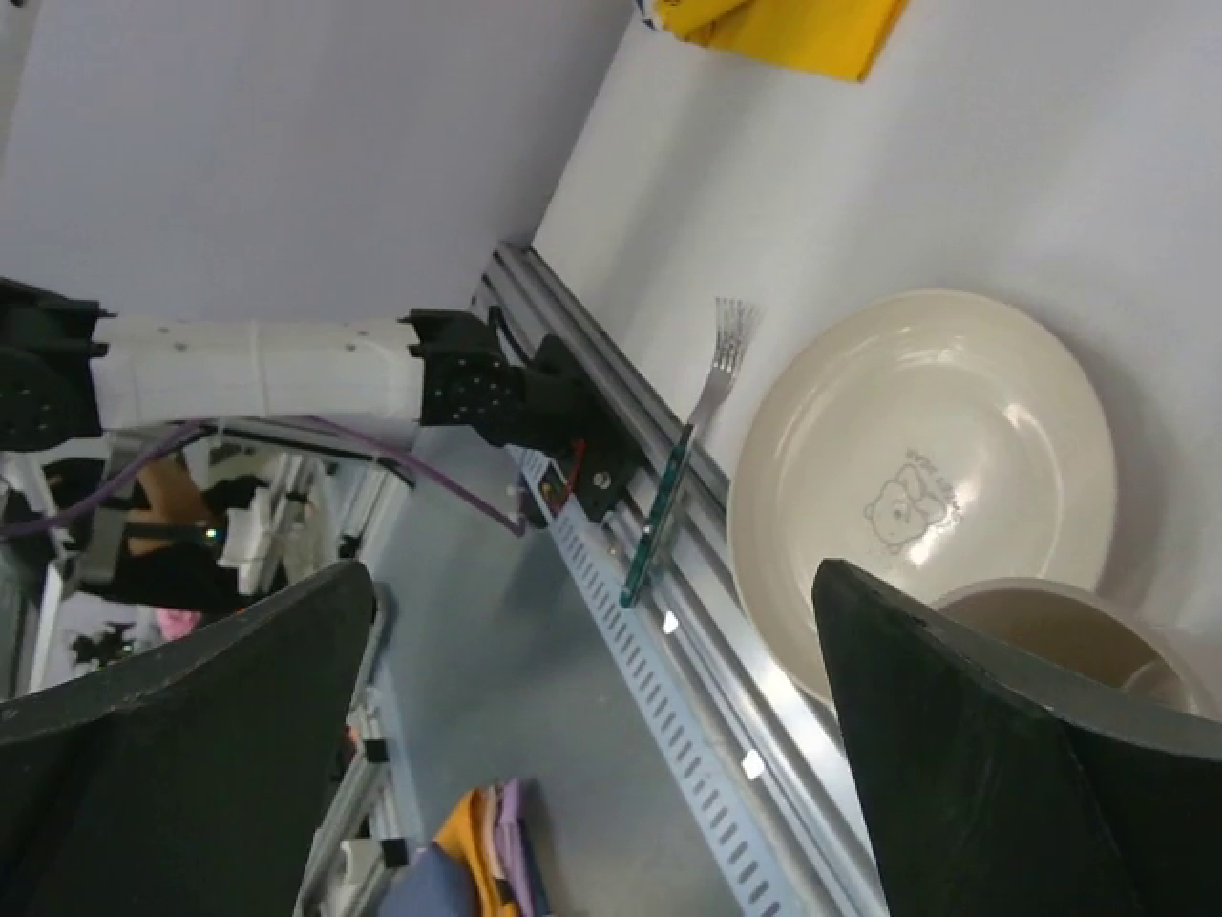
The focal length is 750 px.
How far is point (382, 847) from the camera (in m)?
0.744
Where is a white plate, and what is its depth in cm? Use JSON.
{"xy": [927, 447], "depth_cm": 35.9}
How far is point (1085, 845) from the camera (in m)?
0.066
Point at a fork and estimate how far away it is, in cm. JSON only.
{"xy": [736, 316], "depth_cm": 49.0}
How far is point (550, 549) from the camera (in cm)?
62.8
